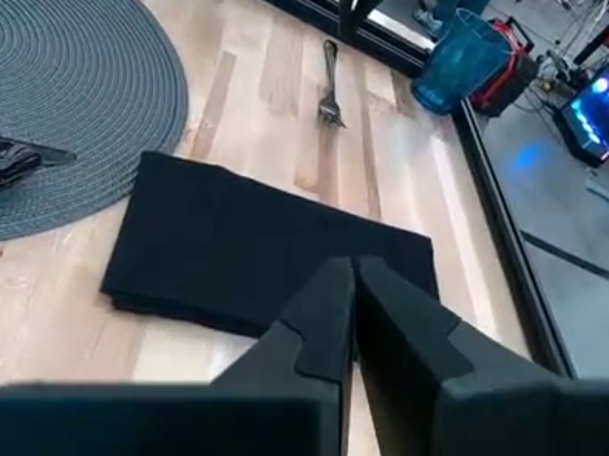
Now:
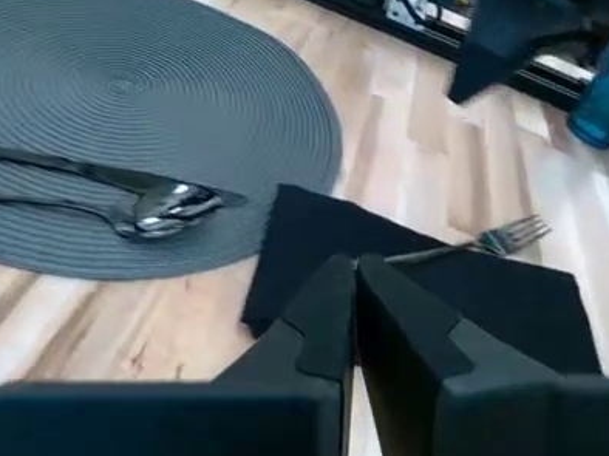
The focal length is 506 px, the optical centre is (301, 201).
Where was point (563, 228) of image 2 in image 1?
[401, 186]
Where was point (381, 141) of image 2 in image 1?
[230, 99]
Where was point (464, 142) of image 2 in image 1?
[314, 105]
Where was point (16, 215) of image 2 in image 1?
out of view
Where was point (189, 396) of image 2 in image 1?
on the gripper
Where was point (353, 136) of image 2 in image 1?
[201, 93]
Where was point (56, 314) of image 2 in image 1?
out of view
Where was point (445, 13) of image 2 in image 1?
out of view
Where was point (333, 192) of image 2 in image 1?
[178, 151]
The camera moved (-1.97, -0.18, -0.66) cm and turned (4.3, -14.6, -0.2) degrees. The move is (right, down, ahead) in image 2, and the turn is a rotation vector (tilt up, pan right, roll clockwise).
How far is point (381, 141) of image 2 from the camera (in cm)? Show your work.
Same point in image 1: (230, 99)
Lens distortion: small
With the camera's turn undone = (230, 99) rotated by (-4.3, 14.6, 0.2) degrees = (360, 138)
Parallax in x = 360 - 381 = -21 px
Pixels from centre = 360 - 301 = 59 px
Depth = (focal length · move right - pixels from centre · move ahead) / parallax = (506 · (-1.97) - 59 · (-0.66)) / (-21) = (-996.82 - (-38.94)) / (-21) = -957.88 / (-21) = 45.6 cm
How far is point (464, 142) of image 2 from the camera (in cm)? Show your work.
Same point in image 1: (314, 105)
Lens distortion: small
With the camera's turn undone = (314, 105) rotated by (-4.3, 14.6, 0.2) degrees = (446, 141)
Parallax in x = 446 - 464 = -18 px
Pixels from centre = 446 - 301 = 145 px
Depth = (focal length · move right - pixels from centre · move ahead) / parallax = (506 · (-1.97) - 145 · (-0.66)) / (-18) = (-996.82 - (-95.7)) / (-18) = -901.12 / (-18) = 50.1 cm
